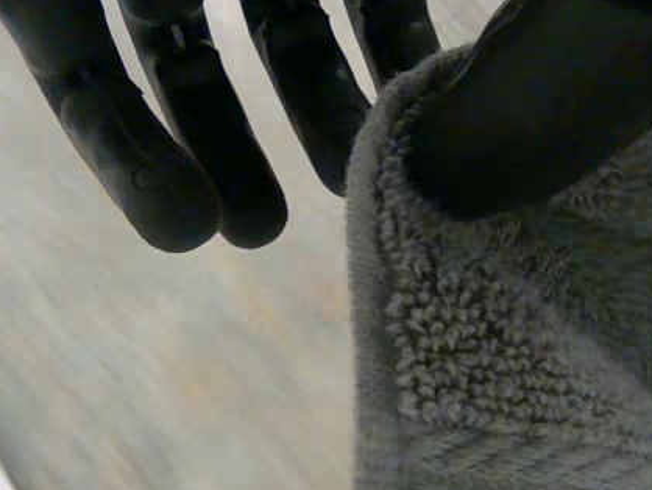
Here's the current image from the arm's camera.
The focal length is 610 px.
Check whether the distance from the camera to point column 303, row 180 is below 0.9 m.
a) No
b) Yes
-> b
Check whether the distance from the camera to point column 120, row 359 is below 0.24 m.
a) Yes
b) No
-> b
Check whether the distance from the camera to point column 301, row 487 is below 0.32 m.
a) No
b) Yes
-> a
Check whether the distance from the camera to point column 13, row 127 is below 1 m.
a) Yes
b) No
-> a
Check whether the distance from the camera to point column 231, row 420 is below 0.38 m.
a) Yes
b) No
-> b
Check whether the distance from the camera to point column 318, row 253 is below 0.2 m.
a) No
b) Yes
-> a
